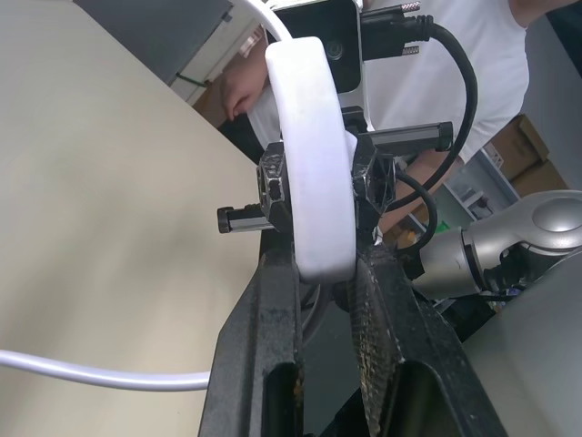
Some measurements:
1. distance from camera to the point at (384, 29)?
Along the camera's viewing axis, the point at (384, 29) is 17.2 cm out.
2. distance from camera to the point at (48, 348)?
Along the camera's viewing axis, the point at (48, 348) is 20.6 cm out.
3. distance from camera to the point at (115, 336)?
Along the camera's viewing axis, the point at (115, 336) is 24.4 cm out.
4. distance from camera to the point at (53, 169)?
Along the camera's viewing axis, the point at (53, 169) is 29.5 cm out.
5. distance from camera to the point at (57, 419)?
Along the camera's viewing axis, the point at (57, 419) is 18.8 cm out.
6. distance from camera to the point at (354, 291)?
Along the camera's viewing axis, the point at (354, 291) is 8.6 cm out.
